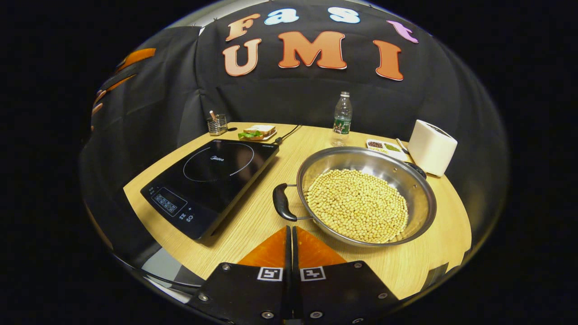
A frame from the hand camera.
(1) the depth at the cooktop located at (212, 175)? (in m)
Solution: about 0.275 metres
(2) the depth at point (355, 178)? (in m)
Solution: about 0.306 metres
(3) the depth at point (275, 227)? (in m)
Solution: about 0.227 metres
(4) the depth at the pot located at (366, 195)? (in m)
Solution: about 0.263 metres
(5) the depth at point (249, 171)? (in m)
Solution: about 0.292 metres
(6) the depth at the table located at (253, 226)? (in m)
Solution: about 0.227 metres
